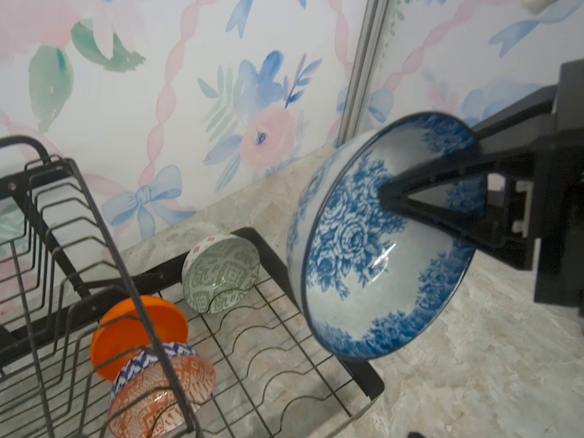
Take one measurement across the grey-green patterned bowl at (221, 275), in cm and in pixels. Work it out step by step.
Real size ≈ 9.1 cm
Edges: (199, 253), (243, 296)
Size in pixels = sqrt((243 - 199)^2 + (296 - 253)^2) = 62 px
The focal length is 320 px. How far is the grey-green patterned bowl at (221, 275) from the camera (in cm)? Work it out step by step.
Distance = focal length * real size / size in pixels = 320 * 9.1 / 62 = 47.0 cm
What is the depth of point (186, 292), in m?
0.421
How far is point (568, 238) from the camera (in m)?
0.125
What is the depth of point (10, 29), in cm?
32.4
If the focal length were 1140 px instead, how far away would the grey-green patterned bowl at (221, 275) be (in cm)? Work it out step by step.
Distance = focal length * real size / size in pixels = 1140 * 9.1 / 62 = 167.3 cm
